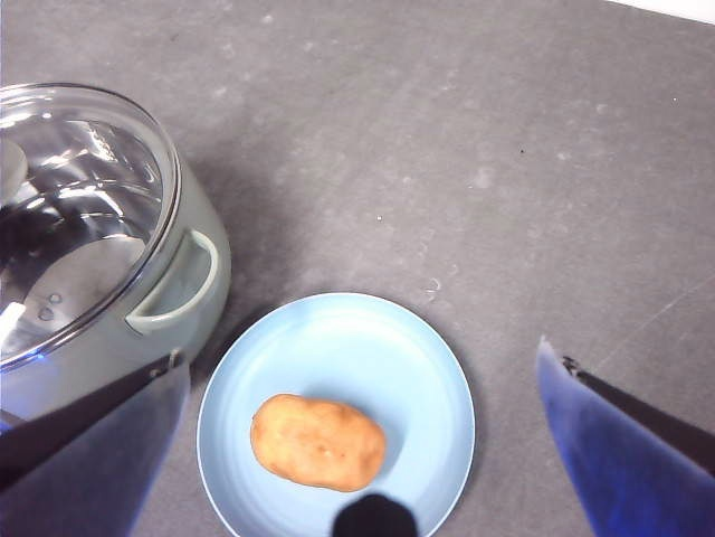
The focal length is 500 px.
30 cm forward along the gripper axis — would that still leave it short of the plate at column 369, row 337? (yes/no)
No
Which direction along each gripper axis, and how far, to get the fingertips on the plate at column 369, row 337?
Right by 0.3 cm, down by 13.1 cm, forward by 24.9 cm
